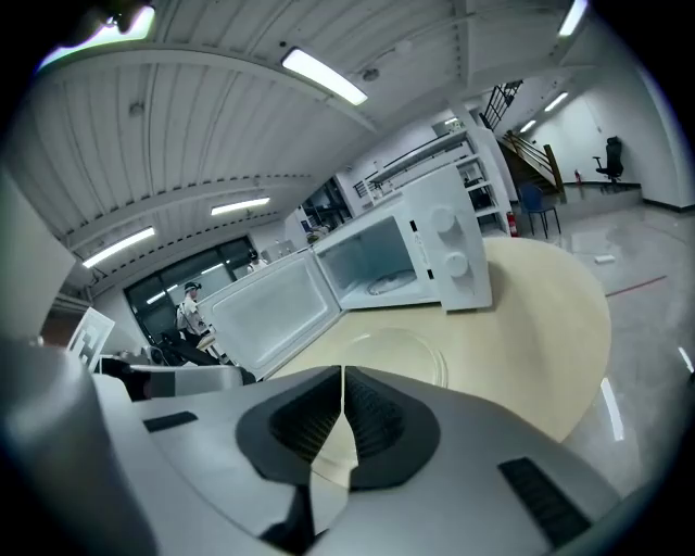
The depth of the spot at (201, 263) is 334.0 cm.
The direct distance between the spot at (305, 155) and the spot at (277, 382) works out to 374.1 cm.
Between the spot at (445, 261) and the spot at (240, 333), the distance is 47.6 cm.
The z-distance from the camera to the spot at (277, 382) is 7.7 cm.
